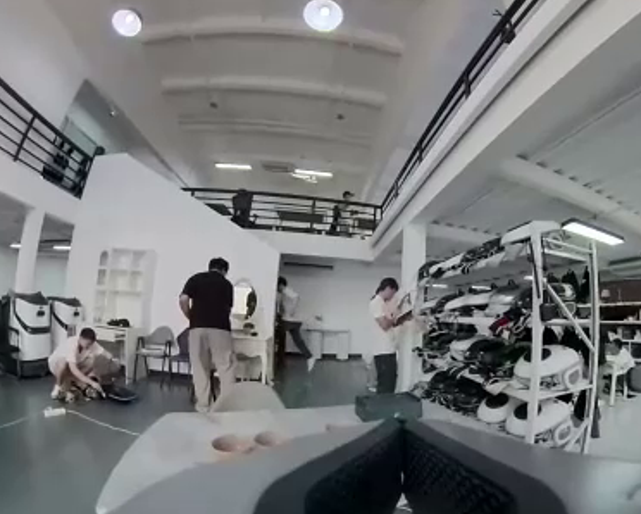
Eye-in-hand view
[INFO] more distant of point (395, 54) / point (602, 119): Point (395, 54)
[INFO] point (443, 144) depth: 2.20 meters
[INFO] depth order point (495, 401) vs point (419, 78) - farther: Point (419, 78)
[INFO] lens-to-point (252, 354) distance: 3.61 meters
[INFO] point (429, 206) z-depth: 2.81 meters
